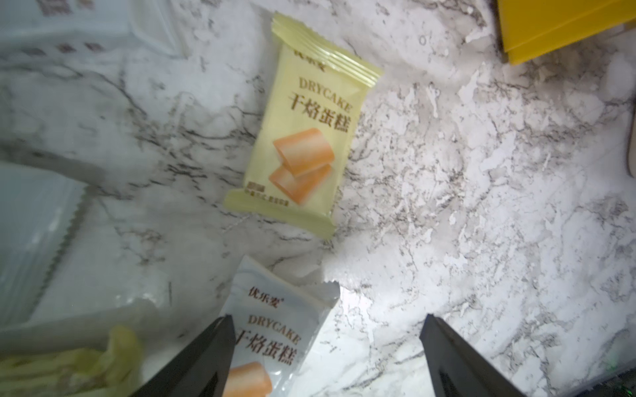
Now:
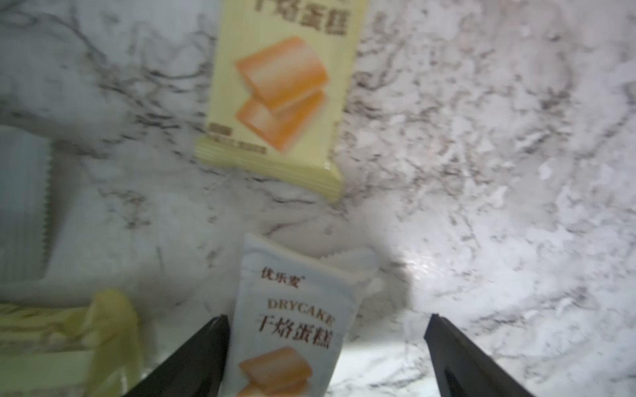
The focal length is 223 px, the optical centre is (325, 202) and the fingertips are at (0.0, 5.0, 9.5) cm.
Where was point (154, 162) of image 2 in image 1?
[178, 204]
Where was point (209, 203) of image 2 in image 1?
[224, 241]
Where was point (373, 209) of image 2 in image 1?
[351, 245]
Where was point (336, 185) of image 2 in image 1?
[330, 228]
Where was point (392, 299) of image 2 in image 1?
[362, 313]
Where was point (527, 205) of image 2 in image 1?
[443, 241]
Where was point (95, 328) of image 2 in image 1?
[117, 363]
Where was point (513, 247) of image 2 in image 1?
[436, 269]
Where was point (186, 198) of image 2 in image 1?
[204, 237]
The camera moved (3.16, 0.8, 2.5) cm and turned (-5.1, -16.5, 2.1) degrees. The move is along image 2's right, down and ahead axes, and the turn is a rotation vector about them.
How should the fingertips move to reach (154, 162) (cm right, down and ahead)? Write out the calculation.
Match in image 1: (178, 204)
Lens distortion: small
Corrected for the turn = (178, 204) rotated by (5.1, 16.5, -2.1) degrees = (257, 189)
Disparity in x = 257 - 154 = 103 px
Pixels from centre = 257 - 325 = -68 px
Depth = (focal length * move right - pixels from centre * move ahead) / disparity = (223 * 3.16 - (-68) * 2.5) / 103 = (704.68 - (-170)) / 103 = 874.68 / 103 = 8.5 cm
Right of the camera = (x - centre x) * depth / focal length = (154 - 325) * 8.5 / 223 = -6.5 cm
Down from the camera = (y - centre y) * depth / focal length = (162 - 202) * 8.5 / 223 = -1.5 cm
Offset = (right, down, depth) - fingertips = (-6.5, -1.5, 8.5) - (0.0, 5.0, 9.5) = (-6.5, -6.5, -1.0) cm
If I closed now, would that point be between the fingertips? no
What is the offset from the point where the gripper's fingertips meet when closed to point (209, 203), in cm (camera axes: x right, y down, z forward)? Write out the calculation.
Match in image 1: (224, 241)
Lens distortion: small
Corrected for the turn = (224, 241) rotated by (5.1, 16.5, -2.1) degrees = (296, 221)
Disparity in x = 296 - 209 = 87 px
Pixels from centre = 296 - 325 = -29 px
Depth = (focal length * move right - pixels from centre * move ahead) / disparity = (223 * 3.16 - (-29) * 2.5) / 87 = (704.68 - (-72.5)) / 87 = 777.18 / 87 = 8.9 cm
Right of the camera = (x - centre x) * depth / focal length = (209 - 325) * 8.9 / 223 = -4.6 cm
Down from the camera = (y - centre y) * depth / focal length = (203 - 202) * 8.9 / 223 = 0.0 cm
Offset = (right, down, depth) - fingertips = (-4.6, 0.0, 8.9) - (0.0, 5.0, 9.5) = (-4.6, -5.0, -0.6) cm
If I closed now, would that point be between the fingertips? no
